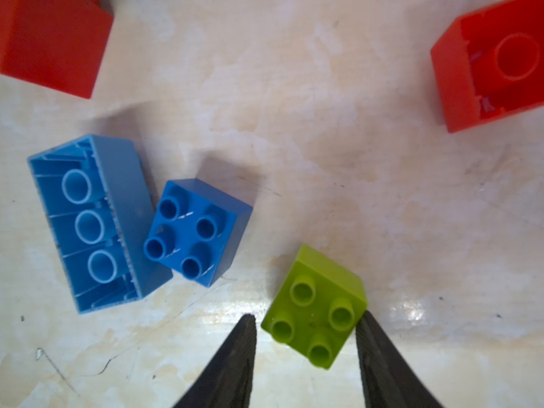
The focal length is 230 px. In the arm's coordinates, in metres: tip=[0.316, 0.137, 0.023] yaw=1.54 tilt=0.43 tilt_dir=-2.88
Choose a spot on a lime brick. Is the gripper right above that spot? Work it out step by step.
Lime brick: pixel (319, 305)
Spot straight below the gripper: (307, 326)
Gap right in the picture: about 0.005 m
Gap up in the picture: about 0.011 m
Picture right, in the arm's axes = (cos(yaw), sin(yaw)) = (cos(1.54), sin(1.54)) = (0.031, 1.000)
Picture up, in the arm's axes = (-sin(yaw), cos(yaw)) = (-1.000, 0.031)
Move = gap right * picture right + gap up * picture up = 0.005 * (0.031, 1.000) + 0.011 * (-1.000, 0.031) = (-0.011, 0.005) m
New position = tip + move = (0.316, 0.137) + (-0.011, 0.005) = (0.305, 0.142) m
Distance to move = sqrt((-0.011)^2 + 0.005^2) = 0.012 m
Lined up (within 0.02 m)? 0.012 < 0.02, so yes
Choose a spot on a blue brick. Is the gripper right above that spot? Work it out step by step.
Blue brick: pixel (95, 197)
Spot straight below the gripper: (307, 326)
Gap right in the picture: about -0.092 m
Gap up in the picture: about 0.049 m
Picture right, in the arm's axes = (cos(yaw), sin(yaw)) = (cos(1.54), sin(1.54)) = (0.031, 1.000)
Picture up, in the arm's axes = (-sin(yaw), cos(yaw)) = (-1.000, 0.031)
Move = gap right * picture right + gap up * picture up = -0.092 * (0.031, 1.000) + 0.049 * (-1.000, 0.031) = (-0.052, -0.090) m
New position = tip + move = (0.316, 0.137) + (-0.052, -0.090) = (0.264, 0.047) m
Distance to move = sqrt((-0.052)^2 + (-0.090)^2) = 0.104 m
Lined up (within 0.02 m)? 0.104 >= 0.02, so no
